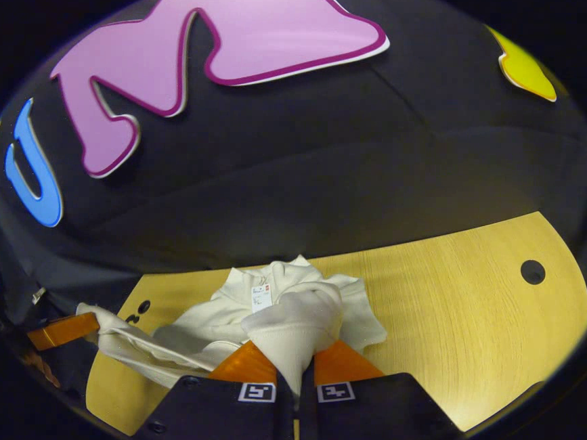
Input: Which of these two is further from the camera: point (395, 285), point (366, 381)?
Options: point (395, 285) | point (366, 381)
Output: point (395, 285)
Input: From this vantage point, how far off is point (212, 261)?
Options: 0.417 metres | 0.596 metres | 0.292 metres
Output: 0.417 metres
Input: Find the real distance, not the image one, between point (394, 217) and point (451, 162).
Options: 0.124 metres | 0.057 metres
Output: 0.124 metres
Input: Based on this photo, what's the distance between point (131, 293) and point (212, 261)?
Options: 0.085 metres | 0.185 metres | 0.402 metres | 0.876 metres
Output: 0.402 metres
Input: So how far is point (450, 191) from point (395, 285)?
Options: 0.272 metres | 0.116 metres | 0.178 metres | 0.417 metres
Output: 0.178 metres
